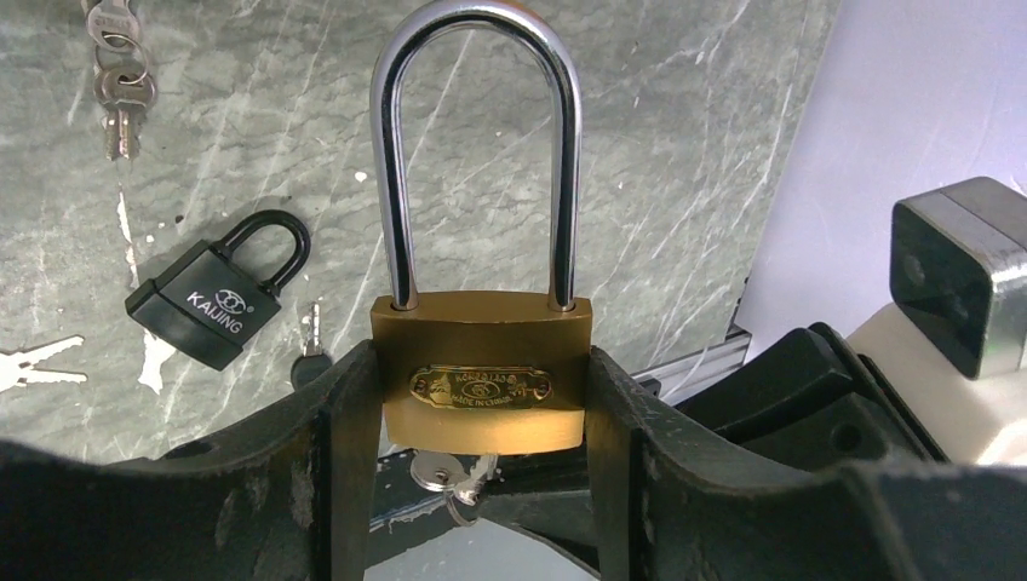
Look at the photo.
How wide should I open the fingers to get around the black padlock at (205, 305)? Use m. It measures about 0.053 m.
What distance is the key at (315, 357) from the camera at? Use m. The camera is 0.337 m from the key at (315, 357).
Need the black padlock at (205, 305)'s length. Use m. Approximately 0.089 m.
What distance is the brass padlock at (482, 350) from the camera at? Use m. 0.130 m.
In this picture, how far from the camera is the black padlock at (205, 305)? Use m. Estimated at 0.262 m.
